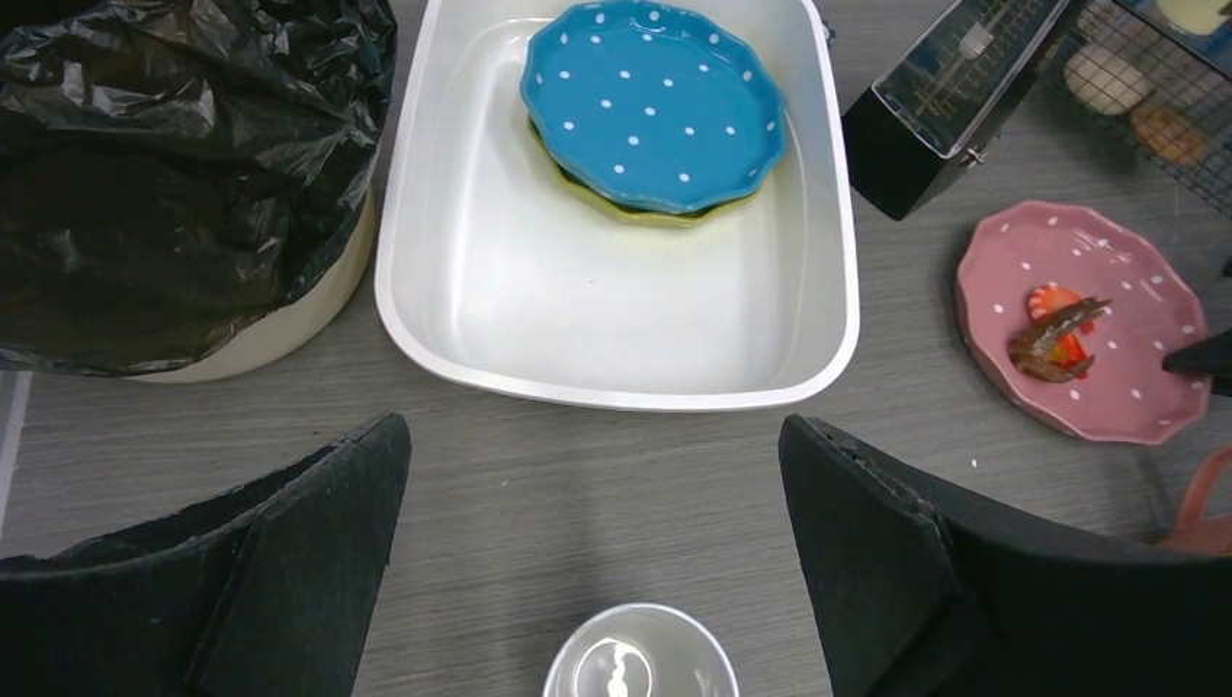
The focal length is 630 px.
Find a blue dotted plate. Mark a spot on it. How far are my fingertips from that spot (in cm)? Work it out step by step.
Where the fingertips would meet: at (602, 427), depth ~ 14.9 cm
Blue dotted plate: at (653, 98), depth ~ 46.8 cm
Ahead = object depth - fingertip depth = 46.8 - 14.9 = 31.9 cm
Right of the fingertips ~ 3.1 cm
Down from the fingertips ~ -20.6 cm
Straight-line distance = sqrt(ahead**2 + right**2 + down**2) = sqrt(31.9**2 + 3.1**2 + (-20.6)**2) = 38.1 cm
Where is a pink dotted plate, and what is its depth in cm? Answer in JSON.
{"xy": [1045, 243], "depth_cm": 50.4}
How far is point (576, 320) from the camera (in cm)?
42.3
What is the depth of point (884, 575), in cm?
9.6
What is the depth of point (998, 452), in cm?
42.9
